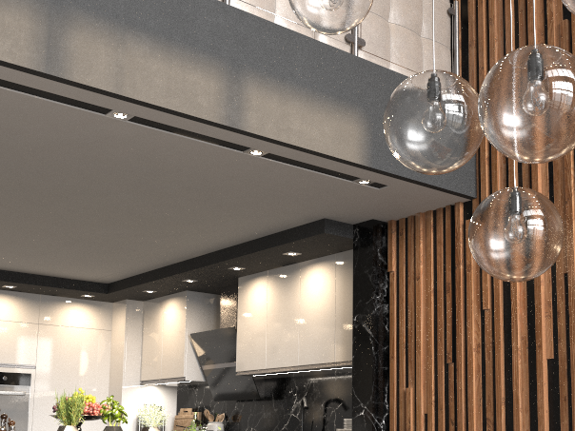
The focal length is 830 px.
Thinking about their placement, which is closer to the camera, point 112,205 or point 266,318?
point 112,205

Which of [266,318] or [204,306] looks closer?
[266,318]

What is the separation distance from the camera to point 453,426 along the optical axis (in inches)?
190

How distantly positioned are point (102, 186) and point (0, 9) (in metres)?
1.66

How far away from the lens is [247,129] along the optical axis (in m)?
4.07

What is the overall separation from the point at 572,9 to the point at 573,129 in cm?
52

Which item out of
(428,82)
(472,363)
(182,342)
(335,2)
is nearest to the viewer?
(335,2)

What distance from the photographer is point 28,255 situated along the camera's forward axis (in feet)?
22.8

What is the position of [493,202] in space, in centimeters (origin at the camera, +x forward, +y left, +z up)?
(202, -50, 3)

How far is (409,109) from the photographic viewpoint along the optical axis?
6.14 feet

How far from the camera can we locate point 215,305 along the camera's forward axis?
7956 millimetres

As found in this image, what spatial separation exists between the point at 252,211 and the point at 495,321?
1.73m

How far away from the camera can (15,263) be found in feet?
23.8

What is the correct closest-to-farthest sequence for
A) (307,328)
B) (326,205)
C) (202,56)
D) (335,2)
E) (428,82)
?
(335,2)
(428,82)
(202,56)
(326,205)
(307,328)

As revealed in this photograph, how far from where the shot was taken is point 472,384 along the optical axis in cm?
473

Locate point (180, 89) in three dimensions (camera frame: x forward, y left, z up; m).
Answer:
(3.88, 0.47, 0.55)

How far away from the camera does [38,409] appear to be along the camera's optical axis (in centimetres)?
793

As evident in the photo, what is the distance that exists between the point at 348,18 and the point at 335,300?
4365mm

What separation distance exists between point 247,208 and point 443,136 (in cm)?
359

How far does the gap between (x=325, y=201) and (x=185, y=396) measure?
391 centimetres

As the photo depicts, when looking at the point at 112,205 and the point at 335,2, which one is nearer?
the point at 335,2

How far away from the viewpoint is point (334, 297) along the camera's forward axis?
238 inches

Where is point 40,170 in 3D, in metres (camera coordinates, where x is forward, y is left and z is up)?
(4.76, 1.34, 0.23)
